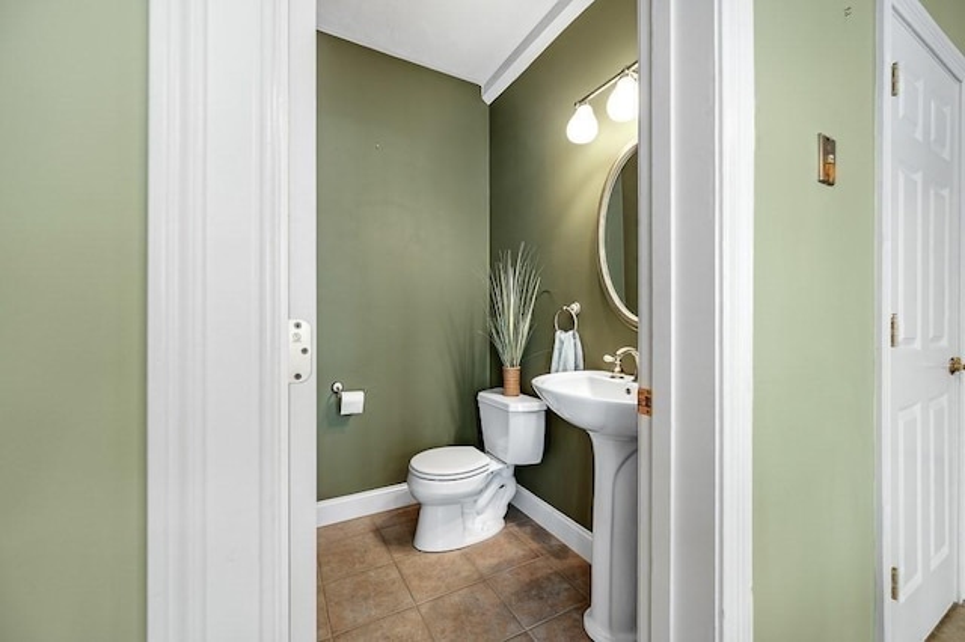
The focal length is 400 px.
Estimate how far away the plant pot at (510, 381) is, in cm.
211.7
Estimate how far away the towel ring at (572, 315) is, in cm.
191.7
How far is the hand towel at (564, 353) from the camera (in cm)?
187.1
